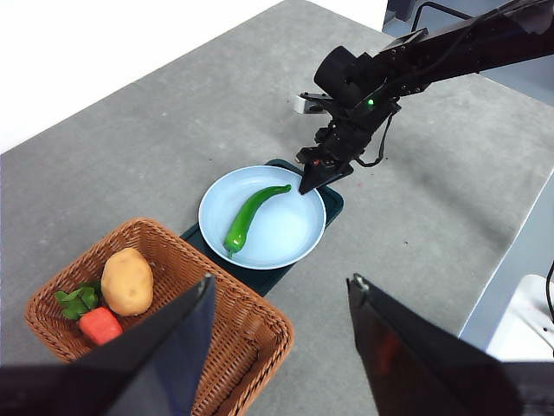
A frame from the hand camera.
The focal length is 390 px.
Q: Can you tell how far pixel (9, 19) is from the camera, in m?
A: 0.602 m
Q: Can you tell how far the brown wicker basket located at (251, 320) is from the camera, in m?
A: 0.507 m
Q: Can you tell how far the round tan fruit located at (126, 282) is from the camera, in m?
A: 0.493 m
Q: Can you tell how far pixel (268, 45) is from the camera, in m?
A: 0.953 m
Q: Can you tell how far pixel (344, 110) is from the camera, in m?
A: 0.524 m
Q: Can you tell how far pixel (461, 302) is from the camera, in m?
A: 0.563 m
